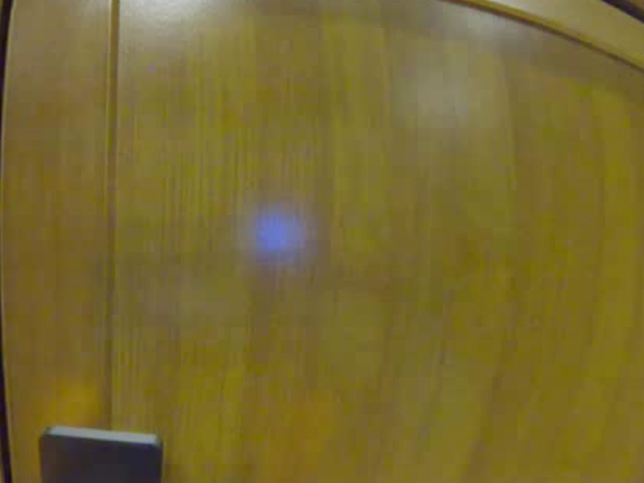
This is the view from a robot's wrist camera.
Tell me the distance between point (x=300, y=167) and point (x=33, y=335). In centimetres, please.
9.3 cm
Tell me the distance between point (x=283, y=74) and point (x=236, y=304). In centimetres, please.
7.4 cm
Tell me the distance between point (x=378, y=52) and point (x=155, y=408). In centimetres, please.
13.6 cm
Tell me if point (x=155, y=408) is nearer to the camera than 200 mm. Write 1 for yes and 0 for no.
1
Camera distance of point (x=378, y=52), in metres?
0.140 m
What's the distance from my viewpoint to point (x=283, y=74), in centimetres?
13.4 cm
